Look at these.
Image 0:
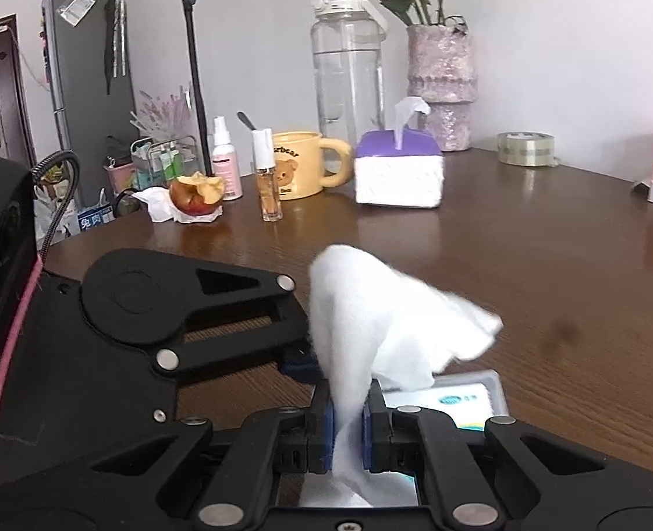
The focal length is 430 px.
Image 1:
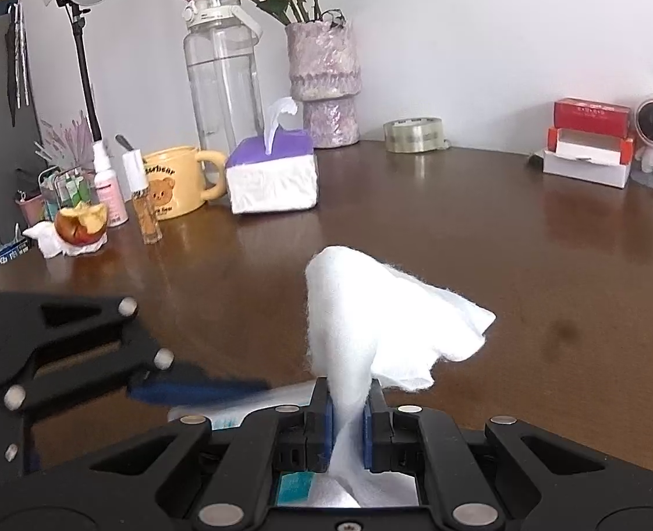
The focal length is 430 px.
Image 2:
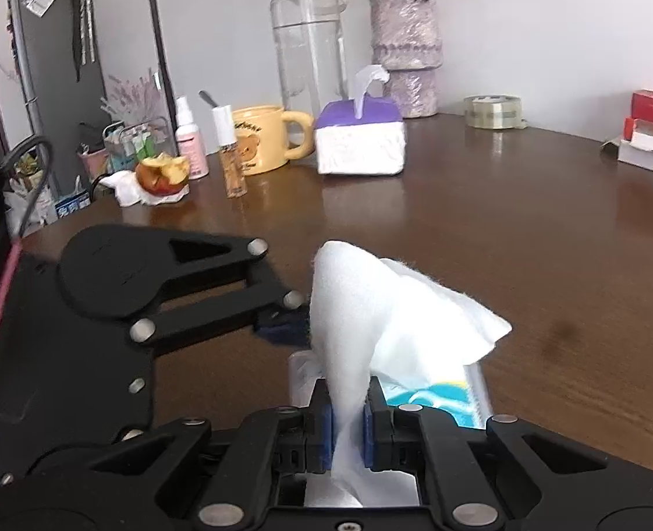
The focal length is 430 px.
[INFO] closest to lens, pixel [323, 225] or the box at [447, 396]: the box at [447, 396]
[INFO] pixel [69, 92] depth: 224.6 cm
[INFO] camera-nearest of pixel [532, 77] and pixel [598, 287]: pixel [598, 287]
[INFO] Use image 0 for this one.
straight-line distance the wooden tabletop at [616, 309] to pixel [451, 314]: 22.0 cm
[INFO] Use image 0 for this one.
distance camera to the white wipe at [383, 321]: 13.8 cm
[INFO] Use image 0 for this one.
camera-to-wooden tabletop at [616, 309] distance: 28.2 cm
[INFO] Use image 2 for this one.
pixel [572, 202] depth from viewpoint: 39.7 cm
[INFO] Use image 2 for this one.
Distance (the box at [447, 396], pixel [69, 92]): 293.1 cm
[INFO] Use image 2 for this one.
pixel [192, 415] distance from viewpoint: 22.6 cm
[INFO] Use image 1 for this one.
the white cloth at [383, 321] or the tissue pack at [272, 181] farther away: the tissue pack
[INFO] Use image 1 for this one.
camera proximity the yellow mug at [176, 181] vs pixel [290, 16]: the yellow mug at [176, 181]
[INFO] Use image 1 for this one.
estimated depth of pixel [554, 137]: 51.9 cm
